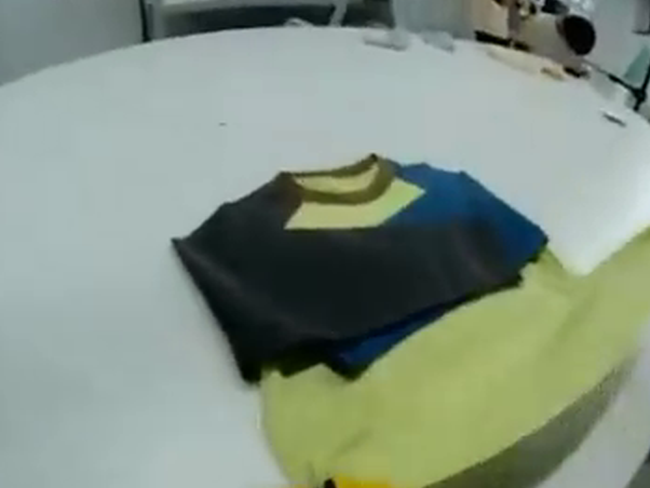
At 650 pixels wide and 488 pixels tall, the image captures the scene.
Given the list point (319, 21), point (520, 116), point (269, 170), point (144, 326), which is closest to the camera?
point (144, 326)

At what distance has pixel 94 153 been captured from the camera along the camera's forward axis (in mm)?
436

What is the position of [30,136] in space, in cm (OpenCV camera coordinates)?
(-44.7, -18.5, 47.4)

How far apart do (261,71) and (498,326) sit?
607 millimetres

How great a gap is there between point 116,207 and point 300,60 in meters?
0.558

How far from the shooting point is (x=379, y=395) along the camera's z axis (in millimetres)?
246

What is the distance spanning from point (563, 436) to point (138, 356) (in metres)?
0.320

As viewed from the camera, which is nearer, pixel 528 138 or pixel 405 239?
pixel 405 239

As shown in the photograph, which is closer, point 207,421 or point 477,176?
point 207,421

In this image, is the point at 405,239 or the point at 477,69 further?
the point at 477,69

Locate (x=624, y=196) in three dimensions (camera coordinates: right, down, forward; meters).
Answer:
(0.547, -0.109, 0.571)

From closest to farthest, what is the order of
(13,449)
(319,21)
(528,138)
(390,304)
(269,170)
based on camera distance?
(13,449), (390,304), (269,170), (528,138), (319,21)

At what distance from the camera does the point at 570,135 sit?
739 mm

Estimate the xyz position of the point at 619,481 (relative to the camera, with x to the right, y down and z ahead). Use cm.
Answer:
(23.8, 17.4, 20.5)

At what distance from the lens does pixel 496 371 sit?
0.266 m

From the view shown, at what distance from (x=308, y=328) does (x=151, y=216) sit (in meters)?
0.198

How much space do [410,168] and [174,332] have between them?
1.076 ft

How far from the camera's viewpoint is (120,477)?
0.597ft

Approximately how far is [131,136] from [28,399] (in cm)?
36.9

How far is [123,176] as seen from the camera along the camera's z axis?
401 millimetres

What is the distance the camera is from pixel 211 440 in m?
0.211

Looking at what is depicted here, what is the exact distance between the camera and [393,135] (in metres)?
0.539

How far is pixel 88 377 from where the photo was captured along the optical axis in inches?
8.93
